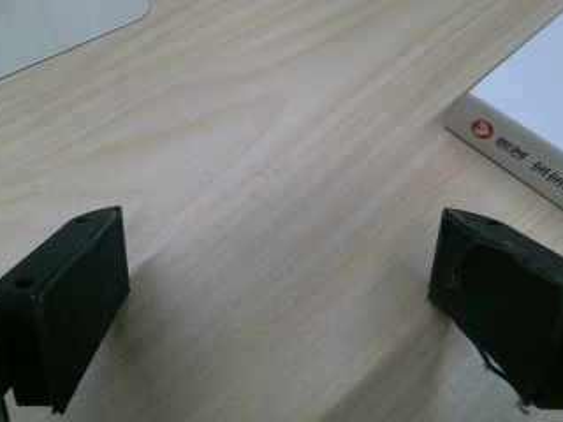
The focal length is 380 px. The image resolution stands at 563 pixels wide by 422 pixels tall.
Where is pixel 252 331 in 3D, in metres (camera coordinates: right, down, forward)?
(-0.008, 0.031, 0.096)

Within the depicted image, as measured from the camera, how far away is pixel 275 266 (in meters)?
0.10

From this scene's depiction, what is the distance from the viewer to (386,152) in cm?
12.5

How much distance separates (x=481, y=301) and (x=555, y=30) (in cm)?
10.6

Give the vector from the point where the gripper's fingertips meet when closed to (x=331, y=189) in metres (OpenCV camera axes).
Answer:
(0.015, -0.014, 0.004)

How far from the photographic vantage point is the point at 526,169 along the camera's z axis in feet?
0.39

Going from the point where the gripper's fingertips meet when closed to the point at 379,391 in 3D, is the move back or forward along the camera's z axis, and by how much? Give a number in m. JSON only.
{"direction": "back", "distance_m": 0.022}

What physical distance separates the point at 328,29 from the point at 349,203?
78 millimetres

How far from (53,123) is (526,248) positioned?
0.14m

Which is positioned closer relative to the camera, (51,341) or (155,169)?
(51,341)

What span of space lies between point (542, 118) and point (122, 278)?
12.4 centimetres

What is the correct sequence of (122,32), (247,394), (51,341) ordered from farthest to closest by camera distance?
(122,32), (247,394), (51,341)

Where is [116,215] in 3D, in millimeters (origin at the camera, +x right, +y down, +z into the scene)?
(-38, 1, 85)

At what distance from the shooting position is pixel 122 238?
8.7cm

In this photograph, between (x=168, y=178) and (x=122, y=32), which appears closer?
(x=168, y=178)

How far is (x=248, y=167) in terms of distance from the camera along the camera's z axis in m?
0.12

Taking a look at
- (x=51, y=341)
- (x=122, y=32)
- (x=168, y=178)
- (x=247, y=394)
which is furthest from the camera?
(x=122, y=32)

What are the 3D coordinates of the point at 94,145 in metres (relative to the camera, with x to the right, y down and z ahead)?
(-0.062, -0.022, 0.120)

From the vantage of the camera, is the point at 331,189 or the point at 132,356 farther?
the point at 331,189

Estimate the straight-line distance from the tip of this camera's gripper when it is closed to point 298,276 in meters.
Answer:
0.01

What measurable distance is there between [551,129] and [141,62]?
5.30 inches

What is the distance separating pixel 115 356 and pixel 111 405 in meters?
0.01

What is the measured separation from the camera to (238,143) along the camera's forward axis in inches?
4.87

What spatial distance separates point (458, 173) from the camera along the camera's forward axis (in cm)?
12.3

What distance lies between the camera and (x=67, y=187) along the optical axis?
112mm

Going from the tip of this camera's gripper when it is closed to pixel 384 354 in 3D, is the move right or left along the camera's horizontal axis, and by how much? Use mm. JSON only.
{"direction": "right", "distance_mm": 26}

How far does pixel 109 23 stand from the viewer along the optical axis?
5.81 inches
